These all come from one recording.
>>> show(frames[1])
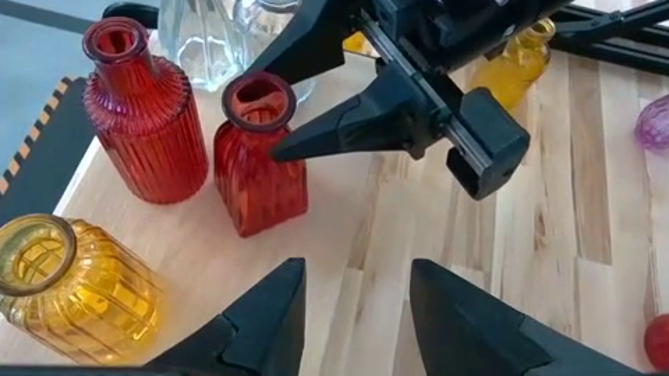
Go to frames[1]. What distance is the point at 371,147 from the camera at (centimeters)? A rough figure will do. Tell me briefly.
Estimated at 24 centimetres.

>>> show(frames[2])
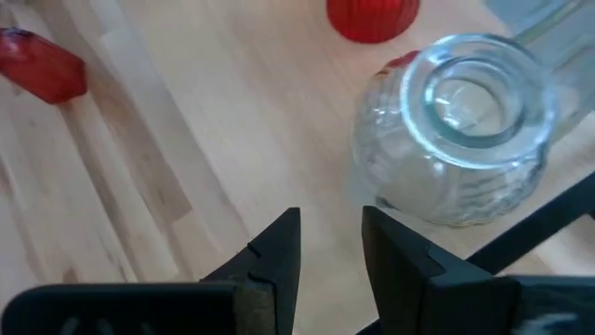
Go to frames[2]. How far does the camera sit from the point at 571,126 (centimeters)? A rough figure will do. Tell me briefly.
16 centimetres, roughly.

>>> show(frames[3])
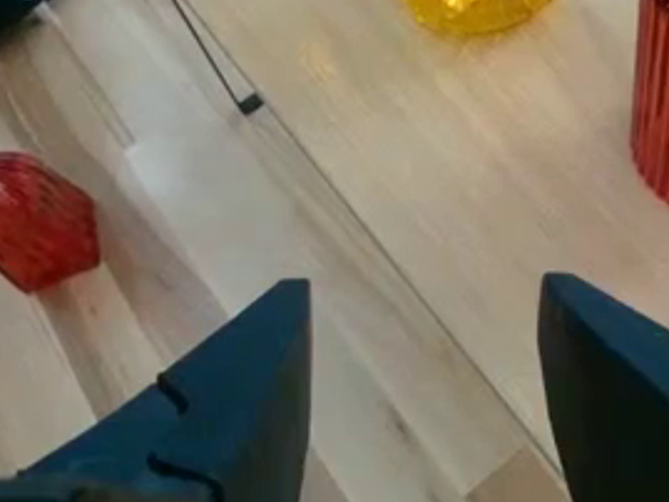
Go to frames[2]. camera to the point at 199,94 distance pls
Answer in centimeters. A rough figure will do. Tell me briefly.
19 centimetres, roughly.

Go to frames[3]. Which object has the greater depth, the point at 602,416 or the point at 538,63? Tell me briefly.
The point at 538,63, I'd say.

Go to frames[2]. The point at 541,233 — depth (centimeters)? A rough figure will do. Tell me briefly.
Approximately 15 centimetres.

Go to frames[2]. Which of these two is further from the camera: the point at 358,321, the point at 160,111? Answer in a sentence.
The point at 160,111, it's more distant.

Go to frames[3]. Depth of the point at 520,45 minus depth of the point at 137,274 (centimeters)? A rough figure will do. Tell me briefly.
Close to -18 centimetres.

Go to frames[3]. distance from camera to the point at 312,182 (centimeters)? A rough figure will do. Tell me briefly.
48 centimetres or so.

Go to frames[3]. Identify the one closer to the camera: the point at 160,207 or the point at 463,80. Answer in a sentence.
It looks like the point at 463,80 is nearer.

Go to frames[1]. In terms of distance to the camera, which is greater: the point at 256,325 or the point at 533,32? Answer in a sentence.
It's the point at 533,32.

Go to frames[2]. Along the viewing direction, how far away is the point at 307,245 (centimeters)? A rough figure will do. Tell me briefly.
Close to 16 centimetres.

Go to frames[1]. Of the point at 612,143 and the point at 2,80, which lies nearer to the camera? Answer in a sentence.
The point at 612,143 is in front.

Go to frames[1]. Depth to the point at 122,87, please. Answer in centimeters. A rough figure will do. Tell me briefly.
Maybe 22 centimetres.

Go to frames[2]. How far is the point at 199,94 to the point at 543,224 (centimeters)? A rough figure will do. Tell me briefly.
About 21 centimetres.

